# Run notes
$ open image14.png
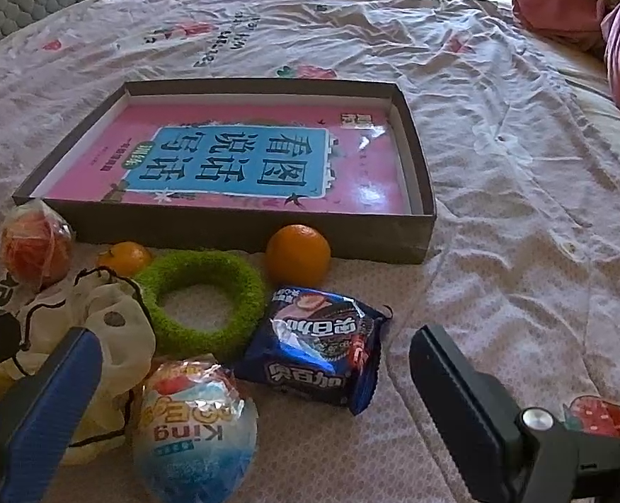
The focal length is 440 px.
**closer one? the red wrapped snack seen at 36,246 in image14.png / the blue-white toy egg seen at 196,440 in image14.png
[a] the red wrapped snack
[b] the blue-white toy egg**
[b]

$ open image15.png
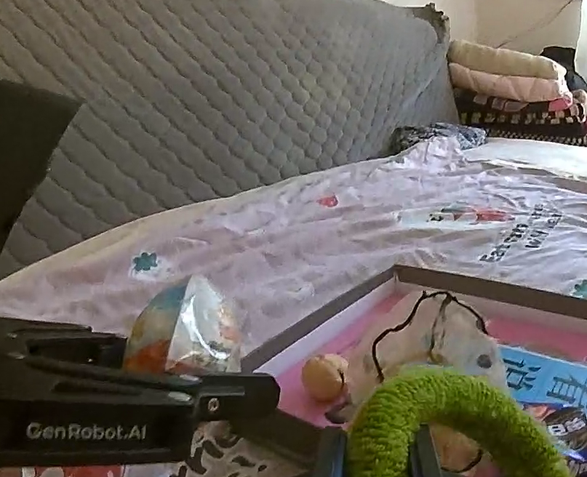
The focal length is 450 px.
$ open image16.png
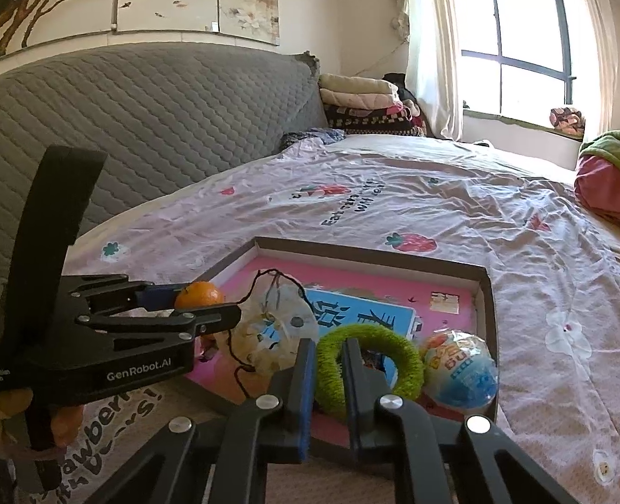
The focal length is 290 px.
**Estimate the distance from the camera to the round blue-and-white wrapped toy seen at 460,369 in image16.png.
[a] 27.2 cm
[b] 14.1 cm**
[b]

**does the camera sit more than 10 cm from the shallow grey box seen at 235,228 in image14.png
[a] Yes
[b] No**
[a]

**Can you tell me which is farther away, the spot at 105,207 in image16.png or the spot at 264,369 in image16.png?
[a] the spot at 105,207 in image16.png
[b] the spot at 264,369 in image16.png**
[a]

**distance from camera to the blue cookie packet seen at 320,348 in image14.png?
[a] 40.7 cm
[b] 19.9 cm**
[b]

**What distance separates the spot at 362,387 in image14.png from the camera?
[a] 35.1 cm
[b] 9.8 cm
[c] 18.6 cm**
[c]

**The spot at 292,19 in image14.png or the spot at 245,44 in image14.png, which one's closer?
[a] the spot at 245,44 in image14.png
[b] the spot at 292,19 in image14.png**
[a]

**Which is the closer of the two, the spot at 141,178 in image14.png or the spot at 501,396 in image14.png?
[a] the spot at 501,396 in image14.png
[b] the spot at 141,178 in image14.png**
[a]

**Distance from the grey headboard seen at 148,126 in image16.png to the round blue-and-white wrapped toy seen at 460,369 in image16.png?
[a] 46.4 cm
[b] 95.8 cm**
[b]

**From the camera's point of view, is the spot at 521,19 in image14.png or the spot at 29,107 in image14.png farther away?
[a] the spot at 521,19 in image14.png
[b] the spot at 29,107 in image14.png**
[a]

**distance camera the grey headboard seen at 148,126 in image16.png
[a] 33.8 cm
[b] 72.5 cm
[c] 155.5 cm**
[b]

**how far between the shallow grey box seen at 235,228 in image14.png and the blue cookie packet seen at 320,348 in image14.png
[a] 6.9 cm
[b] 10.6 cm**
[b]

